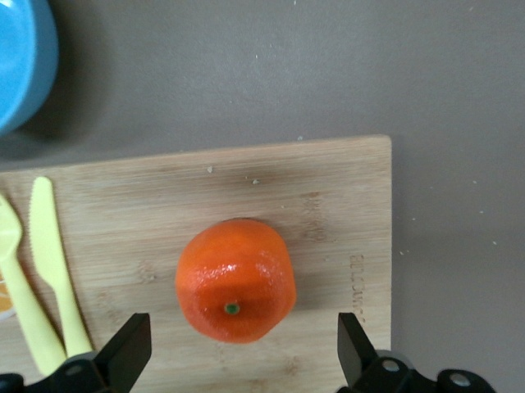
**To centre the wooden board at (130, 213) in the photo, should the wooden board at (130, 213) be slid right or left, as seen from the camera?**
right

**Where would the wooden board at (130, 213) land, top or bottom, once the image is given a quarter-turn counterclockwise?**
bottom

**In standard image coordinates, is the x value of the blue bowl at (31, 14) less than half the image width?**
yes

